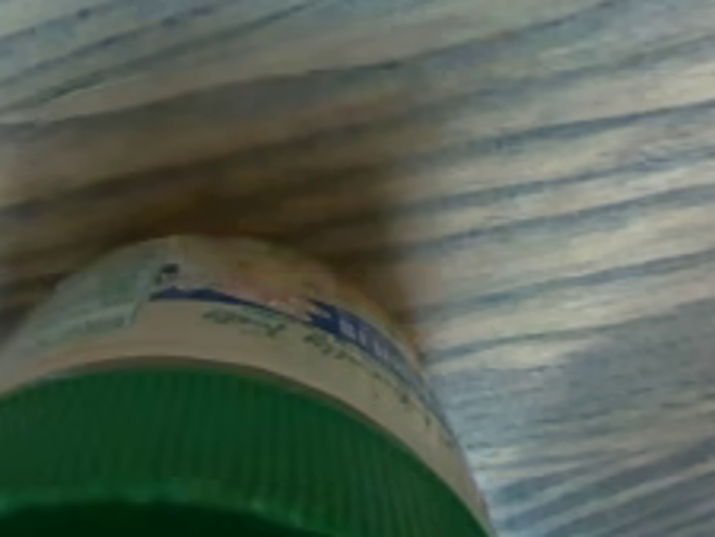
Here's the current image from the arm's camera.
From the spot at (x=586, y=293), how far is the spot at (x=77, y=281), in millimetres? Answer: 73
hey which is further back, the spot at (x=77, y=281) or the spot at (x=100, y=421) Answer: spot at (x=77, y=281)
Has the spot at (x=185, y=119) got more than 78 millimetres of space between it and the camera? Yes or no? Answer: yes
